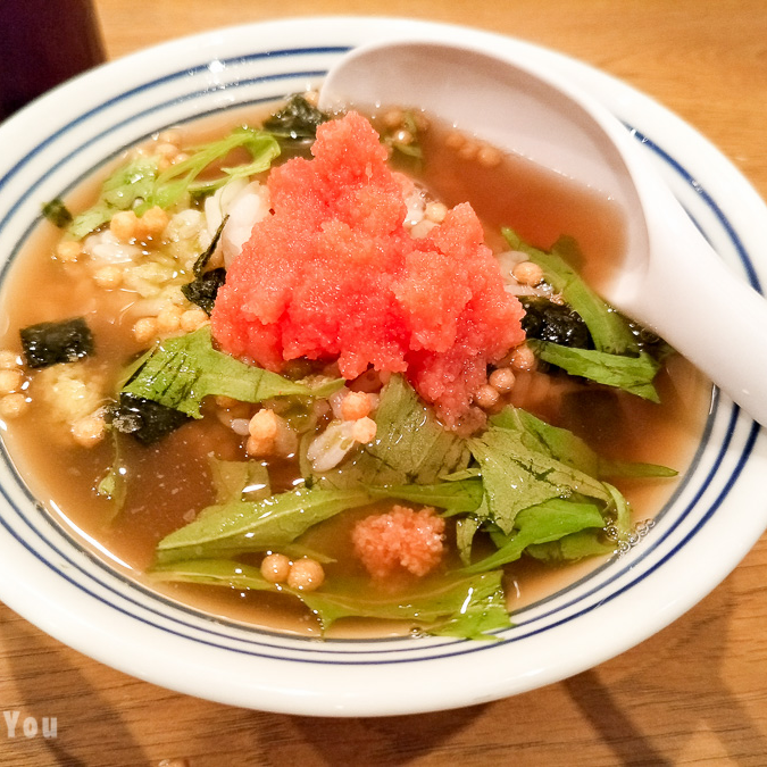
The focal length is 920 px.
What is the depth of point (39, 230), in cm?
19.0
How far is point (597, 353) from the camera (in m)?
0.173
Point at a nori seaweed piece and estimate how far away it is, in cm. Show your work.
Position in the image: (206, 278)
Endpoints: (198, 306), (225, 216)
Span in the image = sqrt((225 - 198)^2 + (306 - 216)^2) = 94 px
Actual span: about 1.9 cm
Distance from the camera = focal length * actual span / span in the image = 920 * 1.9 / 94 = 18.6 cm
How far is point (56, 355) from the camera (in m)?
0.179
